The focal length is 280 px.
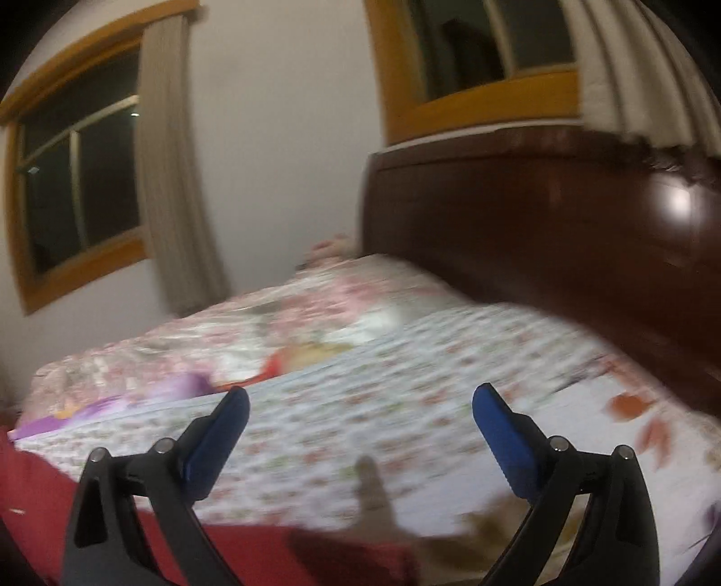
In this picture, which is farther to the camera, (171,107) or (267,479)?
(171,107)

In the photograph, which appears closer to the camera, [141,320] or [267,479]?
[267,479]

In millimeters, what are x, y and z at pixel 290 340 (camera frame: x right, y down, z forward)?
(-197, 95, 760)

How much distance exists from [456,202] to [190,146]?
1.45 meters

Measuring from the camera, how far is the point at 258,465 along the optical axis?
0.17 meters

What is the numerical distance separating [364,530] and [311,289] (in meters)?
0.85

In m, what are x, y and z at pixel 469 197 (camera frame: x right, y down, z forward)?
(0.331, -0.331, 0.747)

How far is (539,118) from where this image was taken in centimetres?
50.3

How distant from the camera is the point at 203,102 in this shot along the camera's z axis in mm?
1100

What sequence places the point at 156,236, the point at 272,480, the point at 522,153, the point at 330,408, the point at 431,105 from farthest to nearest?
the point at 156,236 > the point at 431,105 > the point at 522,153 > the point at 330,408 > the point at 272,480

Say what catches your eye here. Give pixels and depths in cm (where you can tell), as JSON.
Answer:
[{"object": "dark wooden headboard", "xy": [563, 235], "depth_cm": 49.1}, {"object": "bed", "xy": [406, 383]}]

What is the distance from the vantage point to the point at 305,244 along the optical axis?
1753 mm

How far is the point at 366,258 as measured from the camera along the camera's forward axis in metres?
1.04

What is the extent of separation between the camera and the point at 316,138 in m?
1.49

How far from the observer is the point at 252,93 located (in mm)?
1203

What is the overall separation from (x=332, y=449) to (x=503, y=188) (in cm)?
74.7

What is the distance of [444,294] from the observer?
0.68 meters

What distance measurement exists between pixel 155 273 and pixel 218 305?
596 millimetres
